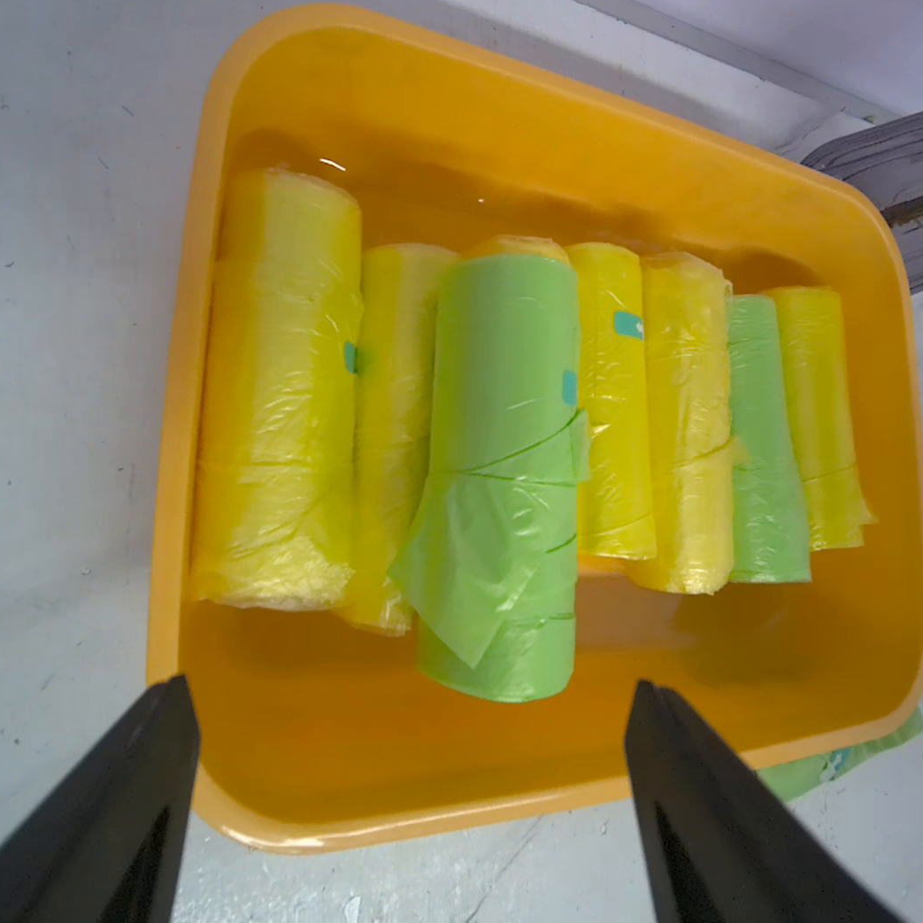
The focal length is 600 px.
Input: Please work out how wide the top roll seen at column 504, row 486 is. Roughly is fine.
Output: 0.05 m
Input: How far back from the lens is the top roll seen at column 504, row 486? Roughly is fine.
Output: 0.18 m
